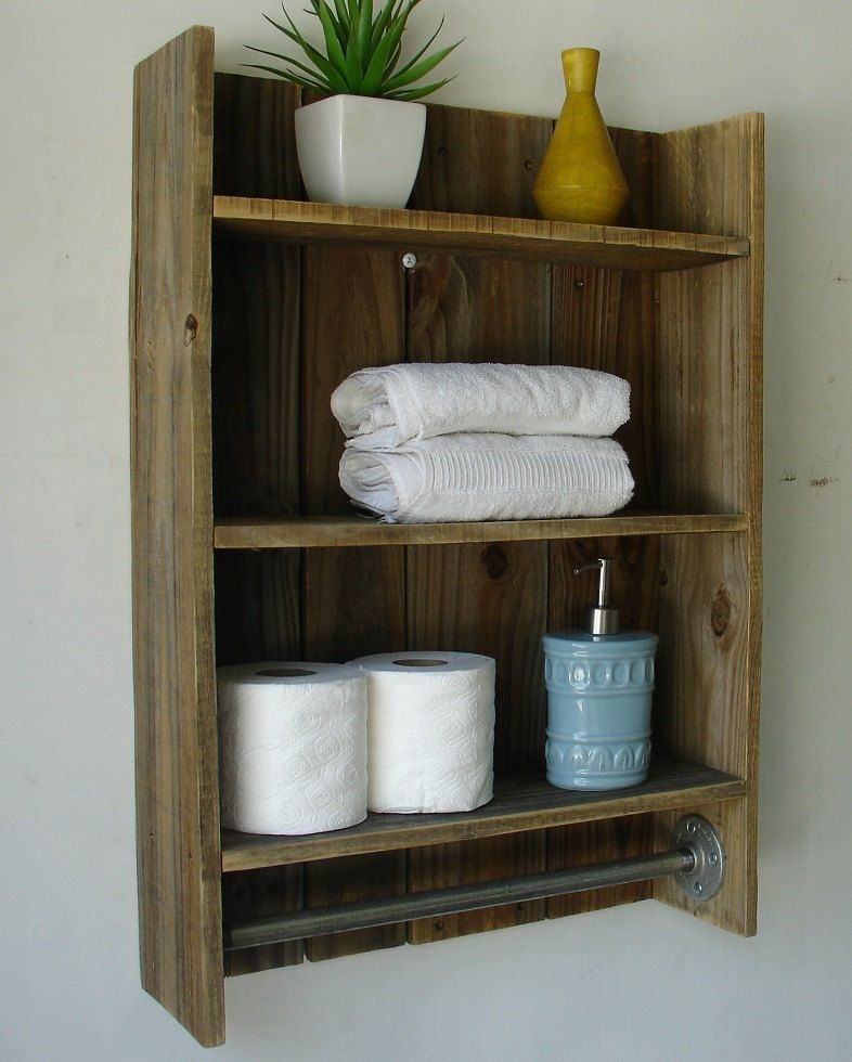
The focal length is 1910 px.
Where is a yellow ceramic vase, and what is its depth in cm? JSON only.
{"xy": [581, 154], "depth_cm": 136.9}
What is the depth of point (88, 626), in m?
1.323
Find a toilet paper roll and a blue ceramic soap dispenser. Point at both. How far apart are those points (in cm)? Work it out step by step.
Toilet paper roll: pixel (291, 746), depth ≈ 125.4 cm
Blue ceramic soap dispenser: pixel (599, 698), depth ≈ 138.5 cm
Offset in the image plane ≈ 21.6 cm
Depth offset = 138.5 - 125.4 = 13.1 cm
Distance = √(offset in the image plane² + depth offset²) = √(21.6² + 13.1²) = 25.3 cm
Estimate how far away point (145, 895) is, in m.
1.323
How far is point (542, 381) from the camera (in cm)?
134.3
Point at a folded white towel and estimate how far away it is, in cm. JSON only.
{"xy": [479, 401], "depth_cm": 130.5}
